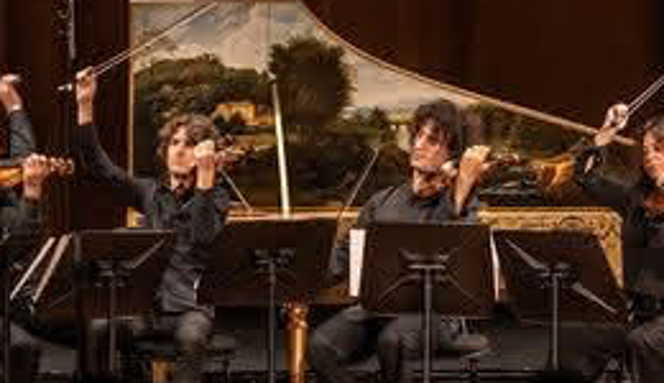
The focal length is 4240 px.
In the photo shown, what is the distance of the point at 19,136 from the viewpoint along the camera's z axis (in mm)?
16410

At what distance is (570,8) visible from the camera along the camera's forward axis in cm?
2029

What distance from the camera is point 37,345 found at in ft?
49.7

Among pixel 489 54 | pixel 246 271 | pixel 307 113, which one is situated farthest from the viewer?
pixel 489 54

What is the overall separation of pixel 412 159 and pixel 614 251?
0.84 meters

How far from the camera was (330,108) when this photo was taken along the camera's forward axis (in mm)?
16890

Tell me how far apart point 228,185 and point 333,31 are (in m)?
1.96

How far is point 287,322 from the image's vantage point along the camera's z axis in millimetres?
16546

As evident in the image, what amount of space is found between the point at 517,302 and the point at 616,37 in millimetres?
6130

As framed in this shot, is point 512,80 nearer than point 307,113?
No

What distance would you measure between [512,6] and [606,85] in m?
0.60

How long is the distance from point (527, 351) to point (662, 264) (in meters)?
2.78

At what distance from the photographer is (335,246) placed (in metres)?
15.4

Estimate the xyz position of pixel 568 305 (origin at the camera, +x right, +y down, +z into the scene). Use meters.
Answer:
(0.80, 0.38, 14.36)

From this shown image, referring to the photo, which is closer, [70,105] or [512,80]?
[70,105]

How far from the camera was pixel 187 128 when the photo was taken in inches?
629

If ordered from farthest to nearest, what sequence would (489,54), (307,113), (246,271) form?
(489,54)
(307,113)
(246,271)

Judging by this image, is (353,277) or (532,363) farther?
(532,363)

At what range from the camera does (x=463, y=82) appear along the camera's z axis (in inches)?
800

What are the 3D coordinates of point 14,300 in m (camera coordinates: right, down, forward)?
(-1.12, 0.38, 14.94)

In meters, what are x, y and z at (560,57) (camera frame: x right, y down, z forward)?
(1.09, -0.64, 20.26)

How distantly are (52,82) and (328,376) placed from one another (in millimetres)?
4964

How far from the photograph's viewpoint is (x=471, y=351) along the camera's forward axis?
1506 centimetres
